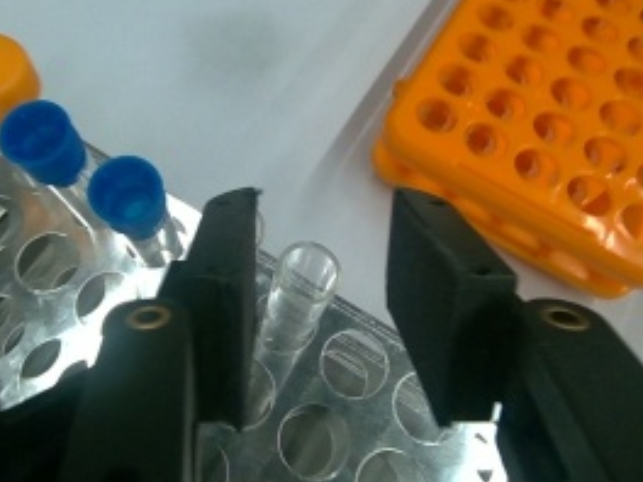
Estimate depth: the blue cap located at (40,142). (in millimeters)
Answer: Maybe 119 mm.
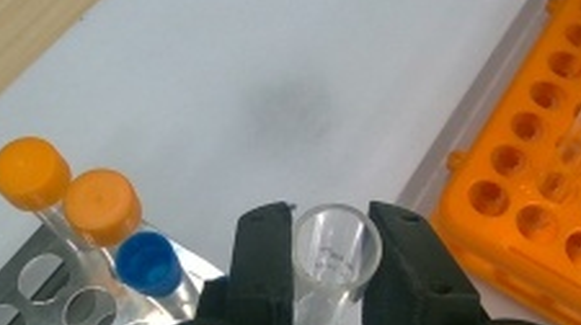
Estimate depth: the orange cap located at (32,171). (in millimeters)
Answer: Maybe 166 mm.
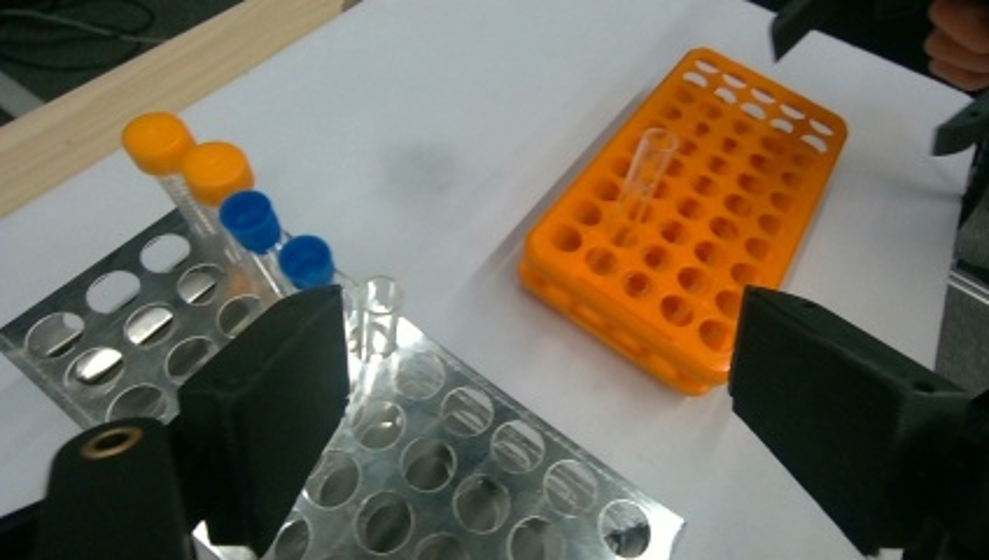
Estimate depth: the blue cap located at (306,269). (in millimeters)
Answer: Maybe 161 mm.
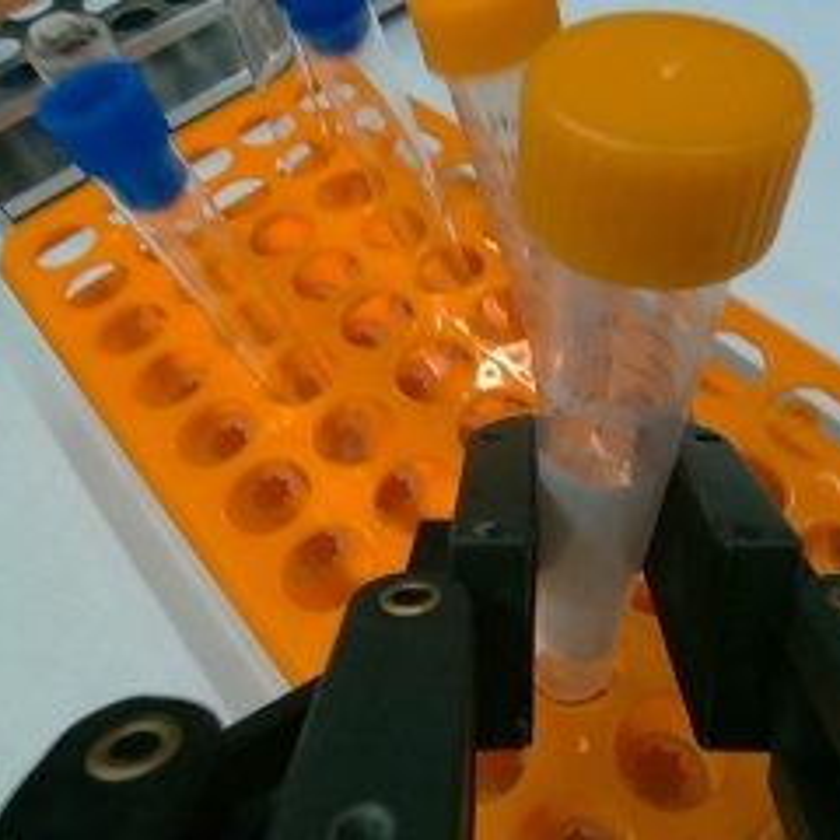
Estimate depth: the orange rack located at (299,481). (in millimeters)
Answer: Maybe 163 mm.
